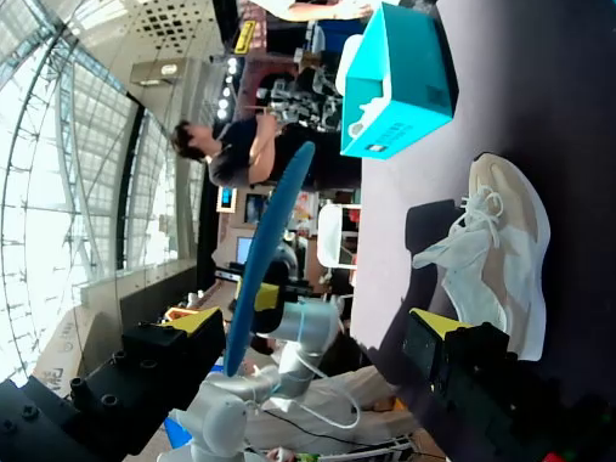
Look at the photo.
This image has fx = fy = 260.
**What's farther from the viewpoint: the shoe at (493, 255) or the spot at pixel (168, 93)?**
the spot at pixel (168, 93)

**How much distance separates the camera from the spot at pixel (474, 100)?**
about 33.5 cm

**camera to the spot at pixel (145, 99) distance pls**
about 502.3 cm

**Looking at this photo, what's the depth of the spot at pixel (290, 97)?**
about 433.6 cm

**Quick one: how much further out is the spot at pixel (442, 84) than the spot at pixel (451, 253)?**
about 18.5 cm

**Checking: how far is the spot at pixel (168, 93) from the shoe at (493, 255)?**
about 717.0 cm

**What's the depth of the spot at pixel (198, 320) in this frame?**
about 9.8 cm

